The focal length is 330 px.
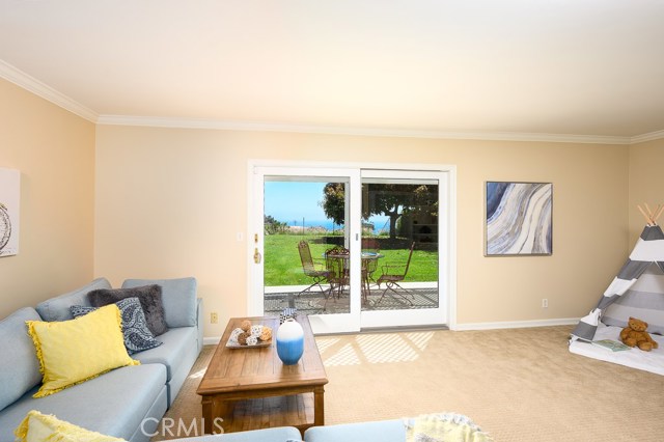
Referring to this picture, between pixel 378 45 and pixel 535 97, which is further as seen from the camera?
pixel 535 97

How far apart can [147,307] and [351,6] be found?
271 centimetres

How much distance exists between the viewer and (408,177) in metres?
4.27

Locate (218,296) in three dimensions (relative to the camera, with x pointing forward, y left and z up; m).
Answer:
(3.79, 1.31, -0.87)

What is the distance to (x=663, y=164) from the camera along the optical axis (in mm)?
4191

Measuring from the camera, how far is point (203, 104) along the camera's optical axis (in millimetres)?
3213

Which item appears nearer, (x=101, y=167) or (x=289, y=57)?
(x=289, y=57)

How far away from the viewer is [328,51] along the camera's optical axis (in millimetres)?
2201

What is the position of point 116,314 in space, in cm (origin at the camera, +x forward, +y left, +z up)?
(236, 155, -67)

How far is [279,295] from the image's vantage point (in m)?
4.09

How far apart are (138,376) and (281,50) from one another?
7.51ft

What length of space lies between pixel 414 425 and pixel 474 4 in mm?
1959

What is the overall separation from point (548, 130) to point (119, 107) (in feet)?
16.2

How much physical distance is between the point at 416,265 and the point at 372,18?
321 cm

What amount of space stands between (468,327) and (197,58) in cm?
418

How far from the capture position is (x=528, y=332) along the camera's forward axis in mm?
4148

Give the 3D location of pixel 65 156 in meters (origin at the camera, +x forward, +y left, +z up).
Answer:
(3.11, 2.53, 0.62)

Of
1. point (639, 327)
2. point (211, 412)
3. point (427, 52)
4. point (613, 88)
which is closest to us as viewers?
point (211, 412)

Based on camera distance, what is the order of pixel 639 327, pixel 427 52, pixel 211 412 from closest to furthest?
1. pixel 211 412
2. pixel 427 52
3. pixel 639 327

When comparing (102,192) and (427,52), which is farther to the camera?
(102,192)

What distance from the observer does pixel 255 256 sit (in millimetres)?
3902

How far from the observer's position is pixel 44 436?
891 millimetres

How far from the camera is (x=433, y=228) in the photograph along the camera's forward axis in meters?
4.37
